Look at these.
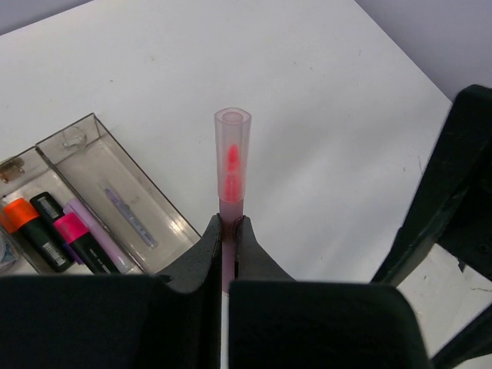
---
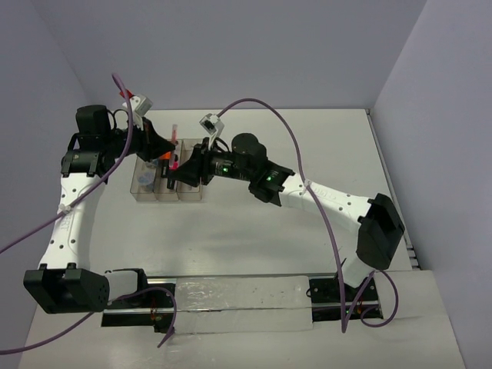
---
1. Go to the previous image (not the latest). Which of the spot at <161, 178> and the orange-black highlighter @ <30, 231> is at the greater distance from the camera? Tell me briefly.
It would be the spot at <161, 178>.
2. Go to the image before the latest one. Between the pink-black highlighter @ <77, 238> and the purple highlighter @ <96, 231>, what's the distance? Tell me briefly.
Around 0.025 m, point to point.
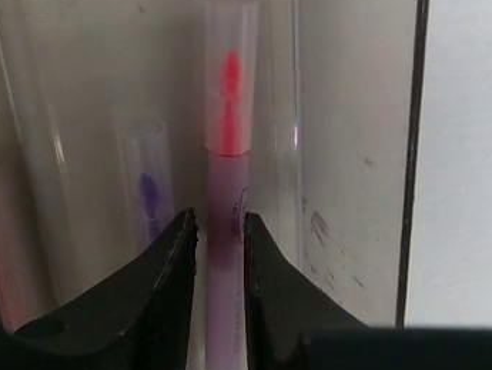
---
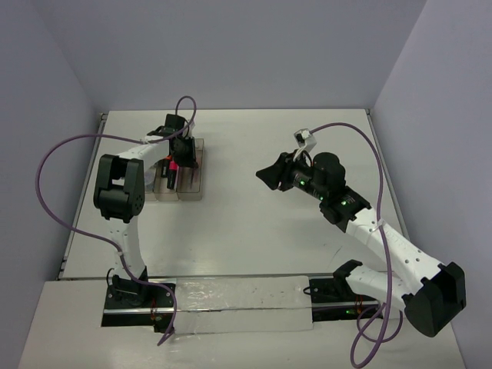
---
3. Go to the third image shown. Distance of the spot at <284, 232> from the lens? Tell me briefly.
It's roughly 0.173 m from the lens.
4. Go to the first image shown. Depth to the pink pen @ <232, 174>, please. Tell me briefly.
Roughly 0.121 m.
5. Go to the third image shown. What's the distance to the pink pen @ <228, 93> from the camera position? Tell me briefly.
The pink pen @ <228, 93> sits about 0.139 m away.
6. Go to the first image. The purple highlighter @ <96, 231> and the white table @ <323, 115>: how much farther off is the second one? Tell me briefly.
The gap is 0.201 m.
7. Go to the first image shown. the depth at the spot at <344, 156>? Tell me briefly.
About 0.572 m.
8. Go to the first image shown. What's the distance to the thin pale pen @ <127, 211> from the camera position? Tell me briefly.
0.417 m or so.
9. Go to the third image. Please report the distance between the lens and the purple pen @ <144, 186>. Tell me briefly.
That's 0.153 m.
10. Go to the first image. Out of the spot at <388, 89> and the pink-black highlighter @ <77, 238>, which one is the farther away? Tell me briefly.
It would be the spot at <388, 89>.
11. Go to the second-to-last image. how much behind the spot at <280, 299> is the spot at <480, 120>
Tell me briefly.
0.088 m farther.
